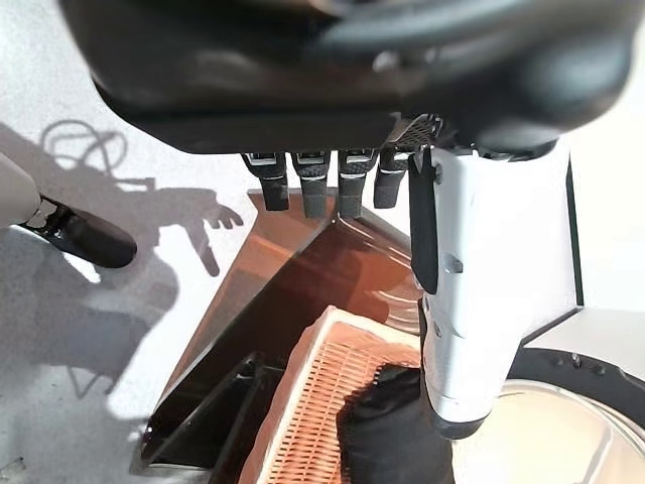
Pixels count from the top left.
A straight line from the basket at (313,404) to the black clothing at (393,435) would be 3.0 inches long.
The black clothing at (393,435) lies at roughly 11.1 inches from the camera.
From the look of it, point (275,440) is 10.4 inches from the camera.
Along the camera's viewing axis, the basket at (313,404) is 12.0 inches out.
The distance between the camera and point (561,409) comes out to 15.4 inches.
distance from point (561,409) to point (62,294) is roughly 26.9 inches
The scene depth at point (578,246) is 56.2 inches.
